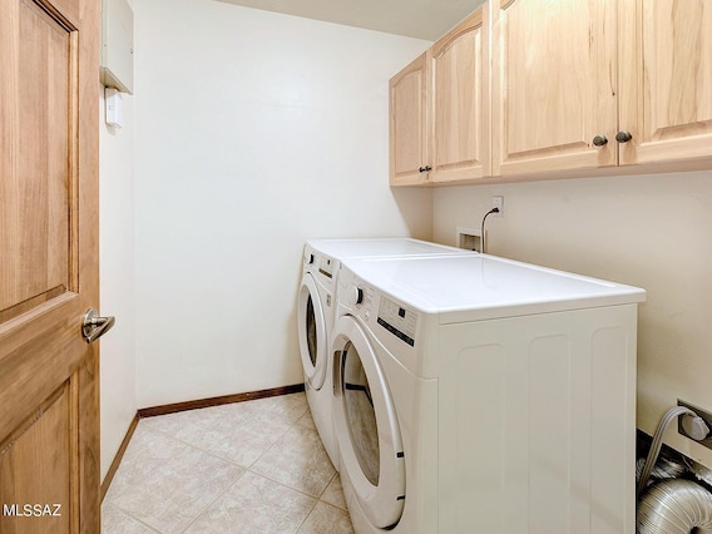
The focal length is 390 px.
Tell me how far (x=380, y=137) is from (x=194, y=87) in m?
1.14

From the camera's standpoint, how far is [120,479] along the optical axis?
5.56 ft

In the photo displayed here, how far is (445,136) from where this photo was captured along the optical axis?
1.92 metres

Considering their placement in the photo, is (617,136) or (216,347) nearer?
(617,136)

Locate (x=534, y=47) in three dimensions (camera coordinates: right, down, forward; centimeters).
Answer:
(61, -75, 134)

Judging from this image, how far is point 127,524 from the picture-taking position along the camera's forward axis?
1450 millimetres

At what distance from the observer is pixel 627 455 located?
110 cm

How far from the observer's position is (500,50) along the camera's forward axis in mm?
1492

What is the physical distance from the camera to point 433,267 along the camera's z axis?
1.52 metres

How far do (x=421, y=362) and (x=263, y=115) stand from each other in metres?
1.95

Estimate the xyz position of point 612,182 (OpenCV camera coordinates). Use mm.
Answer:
(922, -305, 1417)

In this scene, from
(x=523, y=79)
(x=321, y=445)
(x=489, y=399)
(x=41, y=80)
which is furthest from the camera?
(x=321, y=445)

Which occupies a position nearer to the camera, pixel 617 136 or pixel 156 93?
pixel 617 136

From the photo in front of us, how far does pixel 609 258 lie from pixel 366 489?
116cm

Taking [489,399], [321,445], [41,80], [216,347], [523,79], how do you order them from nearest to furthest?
[41,80]
[489,399]
[523,79]
[321,445]
[216,347]

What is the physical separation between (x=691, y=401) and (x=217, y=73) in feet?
8.40

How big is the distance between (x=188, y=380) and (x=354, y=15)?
2.35m

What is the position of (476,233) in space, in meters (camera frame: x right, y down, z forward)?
(0.70, -0.19, 2.26)

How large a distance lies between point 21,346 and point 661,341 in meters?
1.68

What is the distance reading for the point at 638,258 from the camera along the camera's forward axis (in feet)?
4.35

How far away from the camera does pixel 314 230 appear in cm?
248

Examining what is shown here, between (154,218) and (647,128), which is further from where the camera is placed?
(154,218)

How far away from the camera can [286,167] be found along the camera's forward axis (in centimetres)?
239
